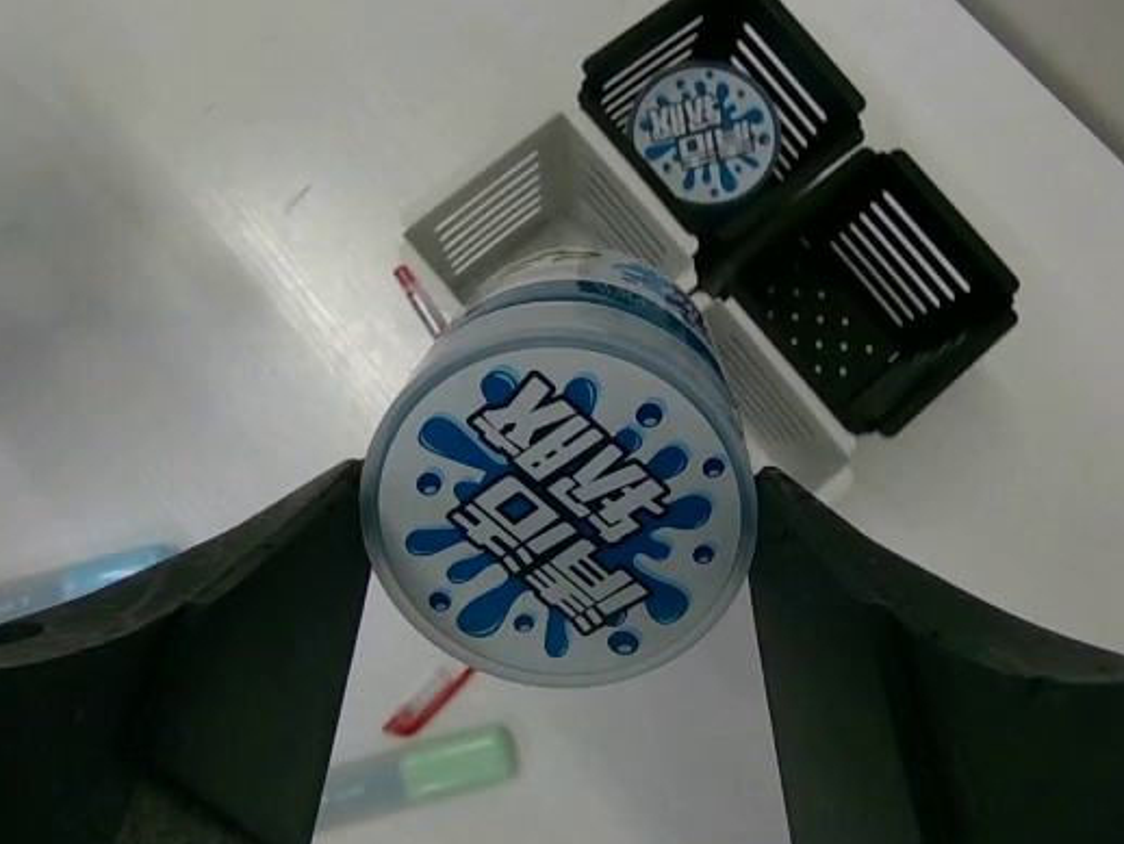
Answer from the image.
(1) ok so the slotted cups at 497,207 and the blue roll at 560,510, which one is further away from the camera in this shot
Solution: The slotted cups.
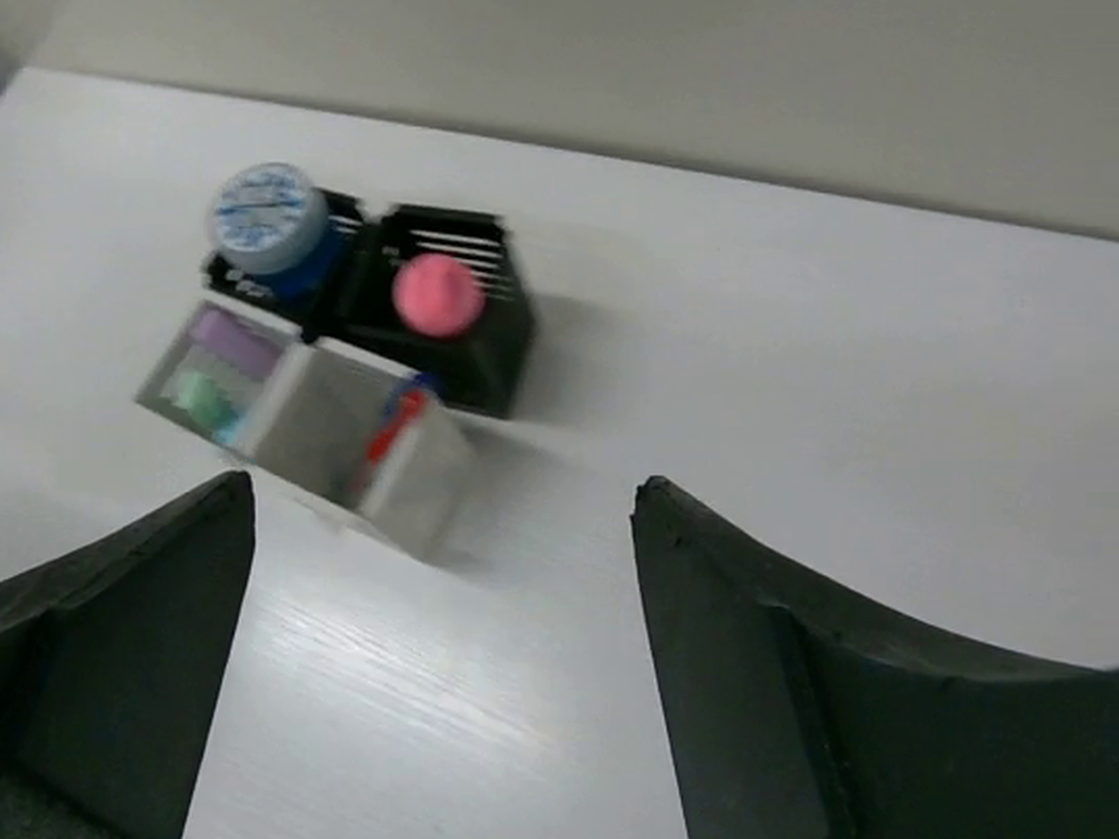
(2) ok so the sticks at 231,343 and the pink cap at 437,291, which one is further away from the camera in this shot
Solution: The sticks.
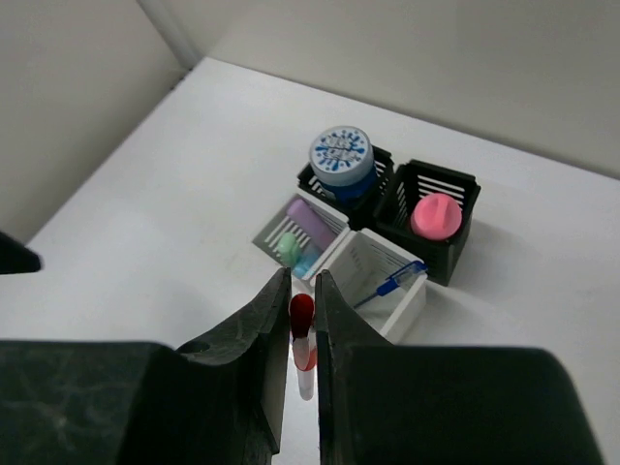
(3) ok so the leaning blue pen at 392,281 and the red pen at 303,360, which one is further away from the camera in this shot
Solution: The leaning blue pen.
